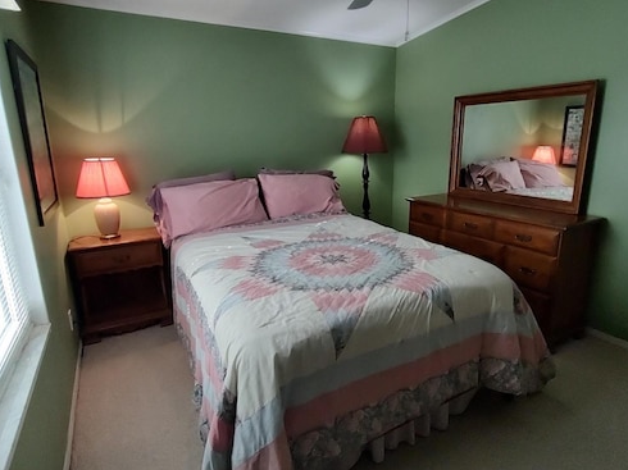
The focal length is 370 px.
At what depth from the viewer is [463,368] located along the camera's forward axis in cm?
164

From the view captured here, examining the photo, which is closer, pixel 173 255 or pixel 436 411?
pixel 436 411

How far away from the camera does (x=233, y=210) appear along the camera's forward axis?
2707 millimetres

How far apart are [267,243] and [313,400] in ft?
3.57

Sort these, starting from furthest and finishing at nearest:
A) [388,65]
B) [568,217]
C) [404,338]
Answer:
[388,65] > [568,217] > [404,338]

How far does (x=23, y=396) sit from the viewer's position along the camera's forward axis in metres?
1.18

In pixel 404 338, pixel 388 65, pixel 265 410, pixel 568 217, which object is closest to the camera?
pixel 265 410

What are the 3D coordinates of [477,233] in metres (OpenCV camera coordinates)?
(1.19, -0.01, 2.62)

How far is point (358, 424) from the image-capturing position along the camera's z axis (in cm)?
142

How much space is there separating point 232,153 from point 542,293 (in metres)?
2.58

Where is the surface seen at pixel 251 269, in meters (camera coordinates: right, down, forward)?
(-0.30, 0.17, 1.81)

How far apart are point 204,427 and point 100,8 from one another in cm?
282

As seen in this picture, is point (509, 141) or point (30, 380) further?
point (509, 141)

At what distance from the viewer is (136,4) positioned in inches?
103

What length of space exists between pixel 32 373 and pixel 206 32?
2.66 m

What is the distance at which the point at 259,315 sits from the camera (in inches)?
53.4

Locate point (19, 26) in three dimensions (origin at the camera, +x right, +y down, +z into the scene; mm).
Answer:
(-1589, -1134, 2021)

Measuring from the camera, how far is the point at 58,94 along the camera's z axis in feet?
8.48

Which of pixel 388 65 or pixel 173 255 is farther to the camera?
pixel 388 65

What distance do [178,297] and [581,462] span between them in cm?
215

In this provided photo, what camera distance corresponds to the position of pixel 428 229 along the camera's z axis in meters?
3.03

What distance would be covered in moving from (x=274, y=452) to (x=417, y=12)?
3.35 m

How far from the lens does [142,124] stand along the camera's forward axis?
2864 mm
